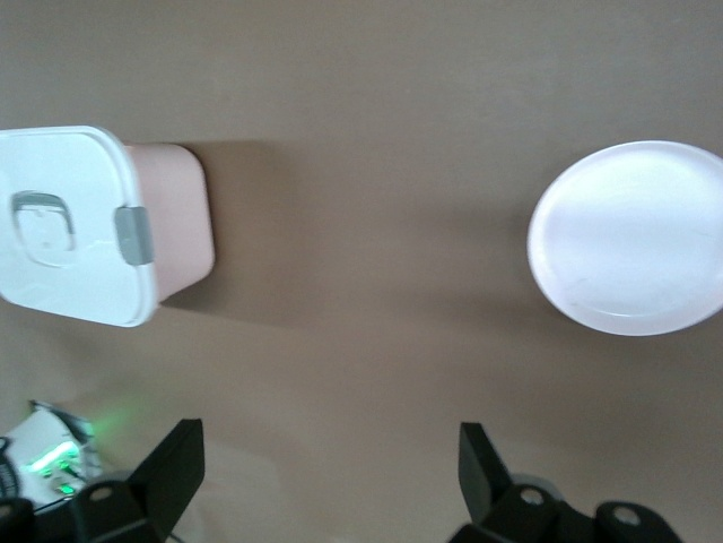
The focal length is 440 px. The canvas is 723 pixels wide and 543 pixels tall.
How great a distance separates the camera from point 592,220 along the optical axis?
42.5 centimetres

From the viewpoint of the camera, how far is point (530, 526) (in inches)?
3.72

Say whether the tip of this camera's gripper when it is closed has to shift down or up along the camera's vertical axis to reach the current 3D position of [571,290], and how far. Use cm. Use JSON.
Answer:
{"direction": "up", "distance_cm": 4.2}

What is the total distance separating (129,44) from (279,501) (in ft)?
2.44

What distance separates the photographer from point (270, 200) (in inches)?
22.89

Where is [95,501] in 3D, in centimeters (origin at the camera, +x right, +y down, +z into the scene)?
(-6.4, 5.4, 10.2)

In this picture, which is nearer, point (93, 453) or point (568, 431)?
point (568, 431)

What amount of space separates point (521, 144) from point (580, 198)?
0.08 meters

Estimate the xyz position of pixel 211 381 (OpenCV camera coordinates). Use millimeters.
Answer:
(-254, 181, 726)

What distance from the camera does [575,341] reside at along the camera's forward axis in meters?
0.47

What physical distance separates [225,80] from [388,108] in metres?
0.23

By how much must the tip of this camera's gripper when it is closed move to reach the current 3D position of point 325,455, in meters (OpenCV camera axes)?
(-0.048, 0.217, 0.501)

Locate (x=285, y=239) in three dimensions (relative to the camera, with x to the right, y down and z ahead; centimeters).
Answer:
(-10.6, -4.6, 58.9)

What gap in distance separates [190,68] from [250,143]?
13.1cm

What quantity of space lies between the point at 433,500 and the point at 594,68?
1.824ft

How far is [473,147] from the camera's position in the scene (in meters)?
0.46

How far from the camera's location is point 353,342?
1.926 ft

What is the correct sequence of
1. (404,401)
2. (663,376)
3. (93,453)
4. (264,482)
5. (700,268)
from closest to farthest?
(700,268), (663,376), (404,401), (264,482), (93,453)

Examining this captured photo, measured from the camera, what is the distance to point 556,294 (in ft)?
1.48

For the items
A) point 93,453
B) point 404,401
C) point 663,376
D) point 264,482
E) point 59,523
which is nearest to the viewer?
point 59,523

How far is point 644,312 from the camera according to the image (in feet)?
1.40

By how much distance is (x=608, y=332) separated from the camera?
1.433 ft

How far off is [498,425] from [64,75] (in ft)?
2.68

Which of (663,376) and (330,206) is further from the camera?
(330,206)

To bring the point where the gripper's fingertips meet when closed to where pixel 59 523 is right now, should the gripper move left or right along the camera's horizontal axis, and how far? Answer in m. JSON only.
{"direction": "left", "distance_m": 0.061}

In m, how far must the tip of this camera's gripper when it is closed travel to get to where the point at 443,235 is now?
0.36

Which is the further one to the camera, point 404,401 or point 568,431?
point 404,401
